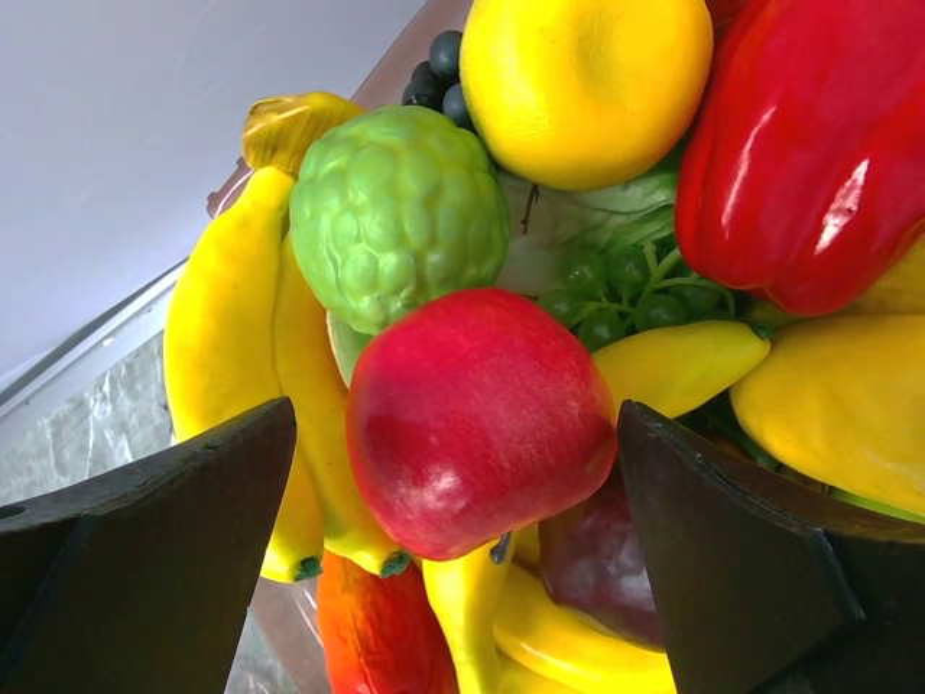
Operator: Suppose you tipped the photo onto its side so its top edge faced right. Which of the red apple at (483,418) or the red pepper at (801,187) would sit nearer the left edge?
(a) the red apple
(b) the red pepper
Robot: (a)
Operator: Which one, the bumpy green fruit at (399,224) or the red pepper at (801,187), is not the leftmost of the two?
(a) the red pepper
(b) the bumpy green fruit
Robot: (a)
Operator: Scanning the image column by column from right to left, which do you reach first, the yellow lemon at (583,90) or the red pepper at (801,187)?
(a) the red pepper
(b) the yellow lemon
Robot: (a)
